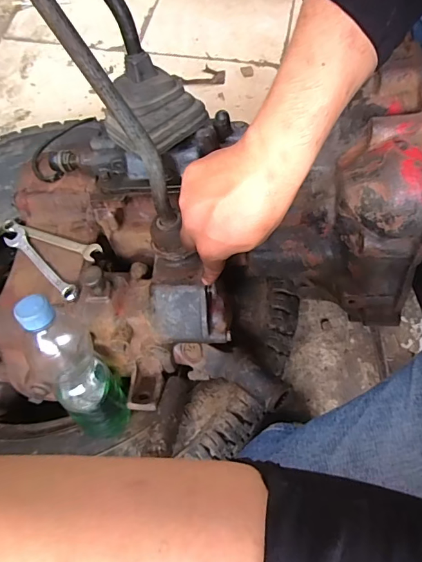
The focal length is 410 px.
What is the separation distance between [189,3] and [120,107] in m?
1.089

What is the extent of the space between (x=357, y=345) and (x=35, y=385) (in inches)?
21.13

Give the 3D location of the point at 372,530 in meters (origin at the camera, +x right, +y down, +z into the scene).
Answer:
(0.055, 0.085, 0.137)

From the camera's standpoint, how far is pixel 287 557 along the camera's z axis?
12.8 centimetres

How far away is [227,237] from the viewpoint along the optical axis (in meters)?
0.348

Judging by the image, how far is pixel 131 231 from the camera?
551 mm

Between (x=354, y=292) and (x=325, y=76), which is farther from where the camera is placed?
(x=354, y=292)

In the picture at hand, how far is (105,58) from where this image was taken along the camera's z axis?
111.2 cm

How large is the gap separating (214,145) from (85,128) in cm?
32.4

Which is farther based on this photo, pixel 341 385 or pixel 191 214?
pixel 341 385

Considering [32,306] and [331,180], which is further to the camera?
[331,180]

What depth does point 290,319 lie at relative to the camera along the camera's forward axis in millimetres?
611

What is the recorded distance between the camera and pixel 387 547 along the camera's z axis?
0.441ft

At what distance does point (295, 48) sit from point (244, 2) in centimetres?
111.9

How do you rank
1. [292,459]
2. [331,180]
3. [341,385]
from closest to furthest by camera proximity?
[292,459] < [331,180] < [341,385]

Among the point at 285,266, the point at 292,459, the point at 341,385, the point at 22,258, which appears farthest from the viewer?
the point at 341,385

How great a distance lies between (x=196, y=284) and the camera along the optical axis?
0.462 m

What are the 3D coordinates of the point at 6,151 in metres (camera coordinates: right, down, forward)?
(-0.346, -0.220, 0.702)

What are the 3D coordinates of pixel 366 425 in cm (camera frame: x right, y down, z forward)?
(9.7, 9.1, 25.4)

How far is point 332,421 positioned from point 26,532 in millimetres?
204

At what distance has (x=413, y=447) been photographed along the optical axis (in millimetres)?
231

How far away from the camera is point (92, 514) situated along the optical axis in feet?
0.447

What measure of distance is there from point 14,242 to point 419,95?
0.509 meters
